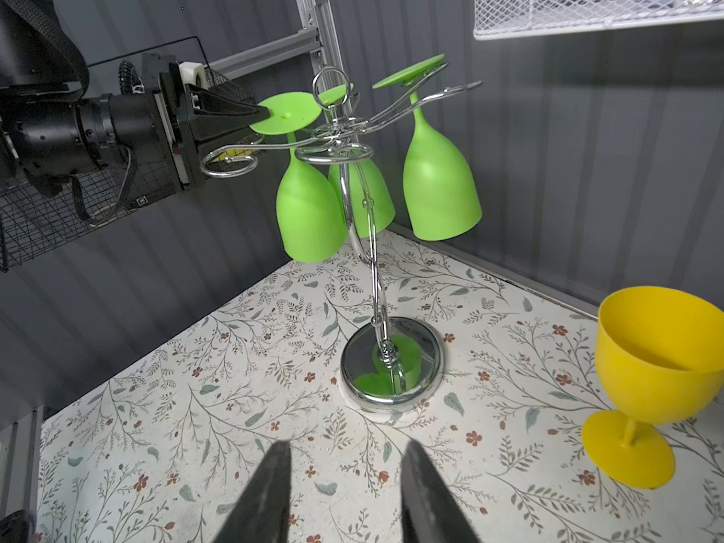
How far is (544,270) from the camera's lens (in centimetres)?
58.2

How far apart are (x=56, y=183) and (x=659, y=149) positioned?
0.591 meters

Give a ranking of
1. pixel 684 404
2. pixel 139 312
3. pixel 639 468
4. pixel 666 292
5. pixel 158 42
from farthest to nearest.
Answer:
1. pixel 139 312
2. pixel 158 42
3. pixel 639 468
4. pixel 666 292
5. pixel 684 404

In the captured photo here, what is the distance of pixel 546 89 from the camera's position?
438 millimetres

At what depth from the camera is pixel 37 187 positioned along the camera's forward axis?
27.7 cm

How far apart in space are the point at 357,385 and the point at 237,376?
0.211m

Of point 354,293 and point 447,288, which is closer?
point 447,288

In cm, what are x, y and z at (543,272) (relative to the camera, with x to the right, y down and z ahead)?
(29.3, 0.0, 58.6)

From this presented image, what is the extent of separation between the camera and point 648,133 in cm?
38.5

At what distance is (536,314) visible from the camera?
525 millimetres

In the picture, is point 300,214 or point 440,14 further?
point 440,14

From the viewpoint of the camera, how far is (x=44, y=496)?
470 millimetres

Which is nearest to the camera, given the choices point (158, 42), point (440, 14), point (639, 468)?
point (639, 468)

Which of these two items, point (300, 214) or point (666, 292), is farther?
point (300, 214)

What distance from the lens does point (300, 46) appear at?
65.5cm

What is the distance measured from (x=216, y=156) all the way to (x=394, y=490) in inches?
14.68

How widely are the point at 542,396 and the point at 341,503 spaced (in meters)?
0.261

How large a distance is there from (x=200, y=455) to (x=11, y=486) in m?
0.296

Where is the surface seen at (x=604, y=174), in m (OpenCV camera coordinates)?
(0.294, -0.112, 0.440)

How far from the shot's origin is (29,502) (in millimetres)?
467

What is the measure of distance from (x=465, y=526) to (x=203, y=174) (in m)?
0.333

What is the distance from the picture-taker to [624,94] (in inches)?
15.08

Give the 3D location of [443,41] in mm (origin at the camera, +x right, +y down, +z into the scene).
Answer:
(117, -316, 509)
